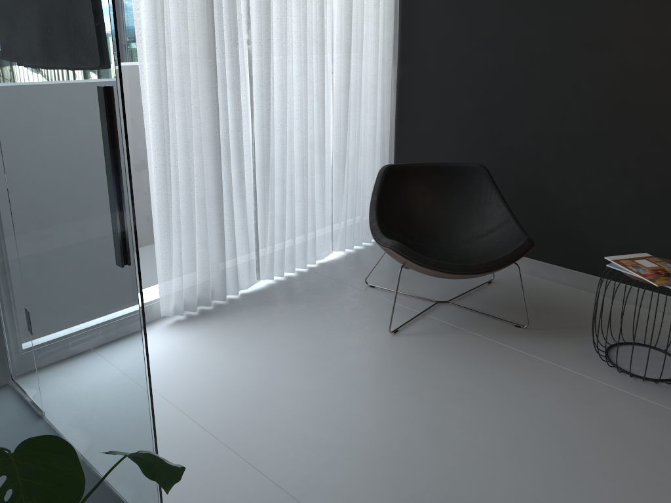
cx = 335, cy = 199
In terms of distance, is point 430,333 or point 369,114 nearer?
point 430,333

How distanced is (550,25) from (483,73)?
46 centimetres

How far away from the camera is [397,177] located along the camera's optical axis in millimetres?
3194

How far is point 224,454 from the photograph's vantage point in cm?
198

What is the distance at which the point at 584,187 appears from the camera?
10.3 ft

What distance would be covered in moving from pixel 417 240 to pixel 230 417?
4.50 feet

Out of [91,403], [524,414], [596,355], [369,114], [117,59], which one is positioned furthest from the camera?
[369,114]

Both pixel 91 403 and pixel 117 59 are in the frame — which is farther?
pixel 91 403

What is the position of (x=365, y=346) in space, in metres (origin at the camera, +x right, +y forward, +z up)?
(0.14, 2.67, -0.67)

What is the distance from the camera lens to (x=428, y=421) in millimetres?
2152

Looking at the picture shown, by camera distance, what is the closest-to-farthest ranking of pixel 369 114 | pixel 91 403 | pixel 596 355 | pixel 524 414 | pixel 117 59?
pixel 117 59 < pixel 91 403 < pixel 524 414 < pixel 596 355 < pixel 369 114

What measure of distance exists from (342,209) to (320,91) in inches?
31.6

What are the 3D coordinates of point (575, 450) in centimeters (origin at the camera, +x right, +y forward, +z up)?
(83, 201, -87)

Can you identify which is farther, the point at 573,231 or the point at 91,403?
the point at 573,231

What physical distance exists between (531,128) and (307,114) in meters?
1.27

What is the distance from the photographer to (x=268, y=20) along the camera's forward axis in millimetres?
2899

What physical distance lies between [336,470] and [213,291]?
1400 millimetres

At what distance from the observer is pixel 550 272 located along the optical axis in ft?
11.0

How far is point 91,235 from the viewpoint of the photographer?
1.30 m

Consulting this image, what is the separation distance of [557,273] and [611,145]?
80 centimetres

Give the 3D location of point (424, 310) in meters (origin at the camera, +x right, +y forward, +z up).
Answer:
(0.46, 2.99, -0.57)

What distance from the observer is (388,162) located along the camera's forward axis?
3.89m

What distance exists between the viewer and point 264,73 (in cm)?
298
